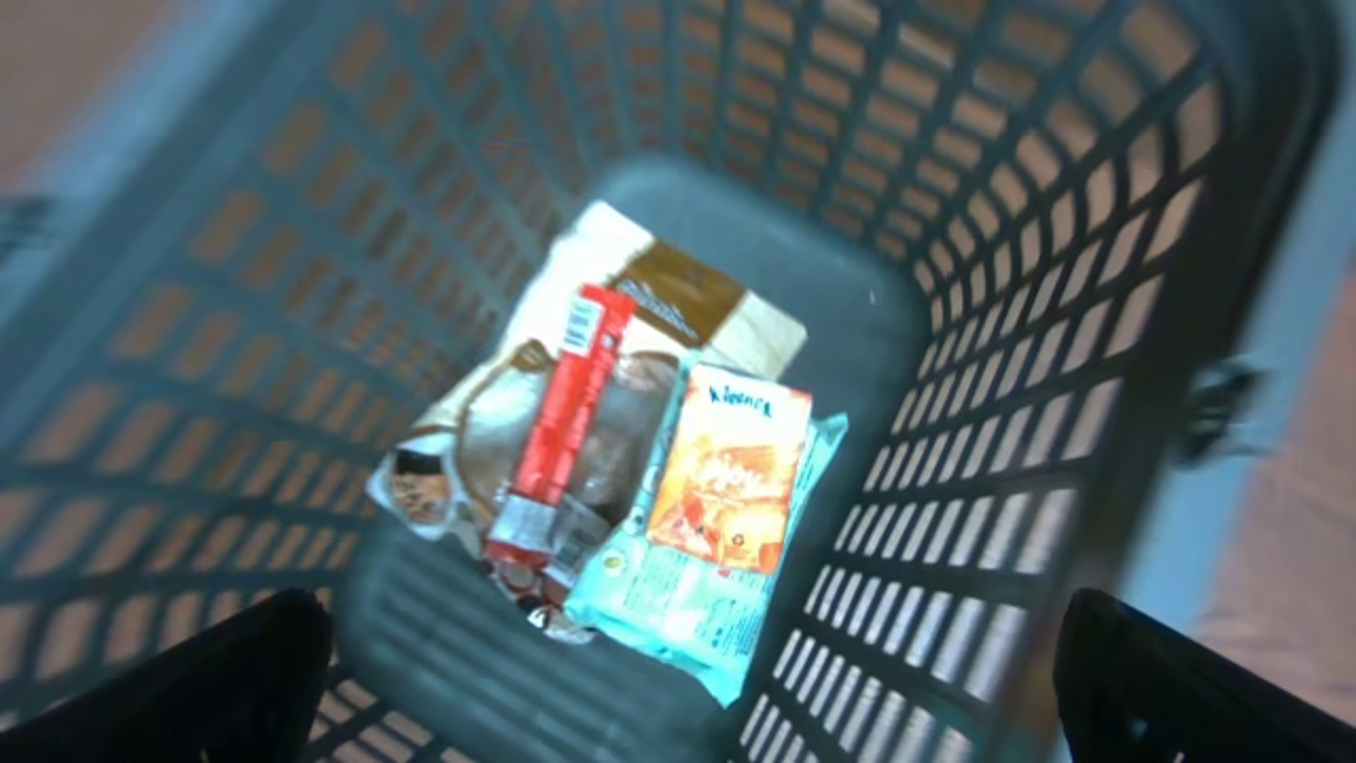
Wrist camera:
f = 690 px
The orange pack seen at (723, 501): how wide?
about 5.0 cm
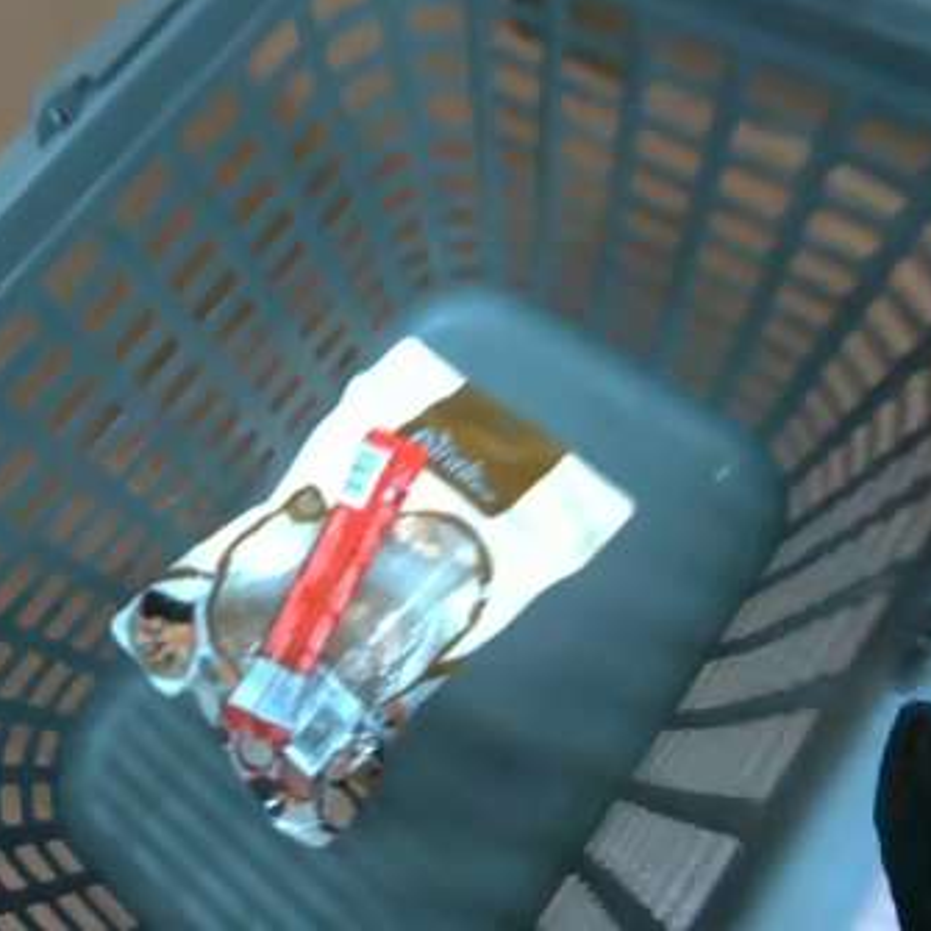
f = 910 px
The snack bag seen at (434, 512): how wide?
about 12.8 cm
